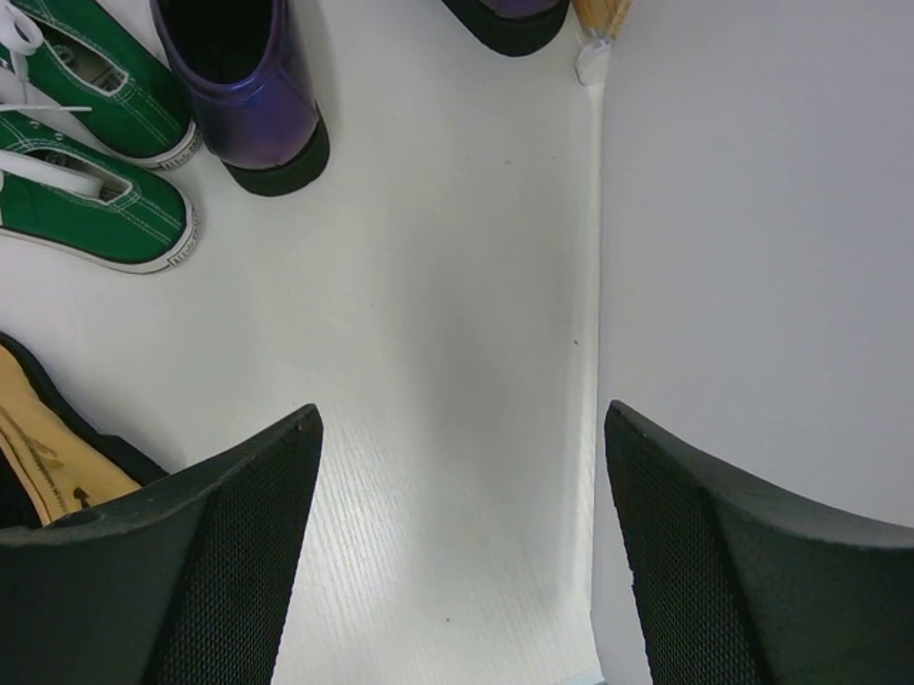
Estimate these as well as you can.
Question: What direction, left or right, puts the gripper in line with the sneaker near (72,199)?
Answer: left

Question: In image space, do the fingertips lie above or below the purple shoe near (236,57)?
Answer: below

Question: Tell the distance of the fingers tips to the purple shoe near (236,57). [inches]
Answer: around 10.6 in

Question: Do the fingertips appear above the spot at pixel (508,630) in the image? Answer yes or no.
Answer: yes

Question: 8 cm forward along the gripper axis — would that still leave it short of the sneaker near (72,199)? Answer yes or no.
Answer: yes

